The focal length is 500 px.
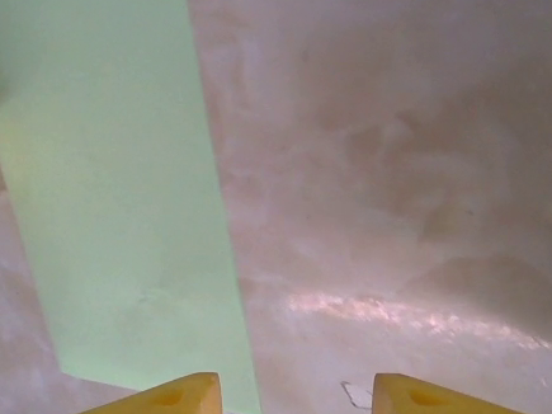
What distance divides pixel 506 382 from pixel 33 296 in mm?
177

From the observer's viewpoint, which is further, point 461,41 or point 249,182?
point 249,182

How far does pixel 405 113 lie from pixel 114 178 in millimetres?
94

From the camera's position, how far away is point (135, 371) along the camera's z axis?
18.1cm

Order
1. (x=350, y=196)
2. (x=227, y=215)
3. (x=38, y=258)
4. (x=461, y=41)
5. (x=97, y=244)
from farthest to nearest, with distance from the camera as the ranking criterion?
(x=38, y=258)
(x=97, y=244)
(x=227, y=215)
(x=350, y=196)
(x=461, y=41)

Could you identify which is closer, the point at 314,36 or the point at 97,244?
the point at 314,36

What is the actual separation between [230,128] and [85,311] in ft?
0.33

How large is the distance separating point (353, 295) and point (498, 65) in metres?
0.06

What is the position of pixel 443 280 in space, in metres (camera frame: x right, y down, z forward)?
(0.037, 0.016, 0.109)

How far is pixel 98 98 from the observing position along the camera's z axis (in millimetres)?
150

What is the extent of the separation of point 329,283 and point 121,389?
4.25 inches

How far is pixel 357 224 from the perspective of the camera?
116 mm

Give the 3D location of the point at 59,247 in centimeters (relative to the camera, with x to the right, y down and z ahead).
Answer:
(-7.9, 1.5, 18.4)

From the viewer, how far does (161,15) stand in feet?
0.42

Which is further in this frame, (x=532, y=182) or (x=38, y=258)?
(x=38, y=258)

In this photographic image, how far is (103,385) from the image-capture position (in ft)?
0.64

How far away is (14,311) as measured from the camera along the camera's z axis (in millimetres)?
216

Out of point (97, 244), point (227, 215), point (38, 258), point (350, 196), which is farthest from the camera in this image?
point (38, 258)

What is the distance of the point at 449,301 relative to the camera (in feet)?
0.36

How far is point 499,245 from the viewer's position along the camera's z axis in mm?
100

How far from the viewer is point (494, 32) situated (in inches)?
3.54

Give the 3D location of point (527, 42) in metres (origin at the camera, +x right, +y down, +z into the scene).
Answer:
(0.045, -0.029, 0.087)
